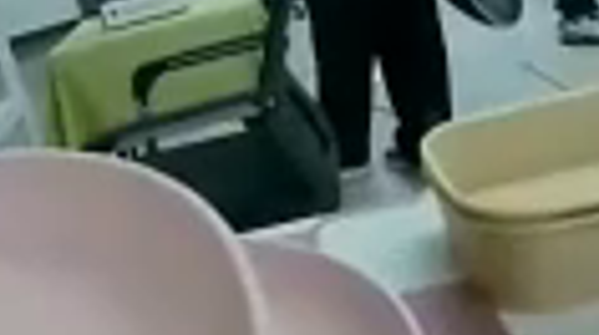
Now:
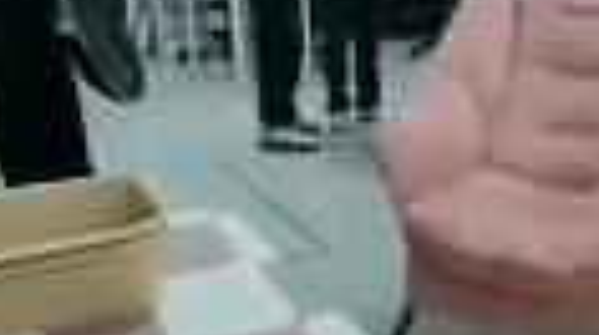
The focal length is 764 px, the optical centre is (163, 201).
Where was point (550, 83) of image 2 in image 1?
out of view
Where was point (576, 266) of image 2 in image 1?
out of view
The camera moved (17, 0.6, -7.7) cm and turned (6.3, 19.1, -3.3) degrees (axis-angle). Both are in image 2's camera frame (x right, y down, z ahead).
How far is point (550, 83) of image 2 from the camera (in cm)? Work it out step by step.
In image 1: out of view, so can't triangulate
Depth ≈ 161.1 cm
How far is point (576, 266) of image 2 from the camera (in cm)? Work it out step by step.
In image 1: out of view, so can't triangulate
Depth ≈ 120.7 cm
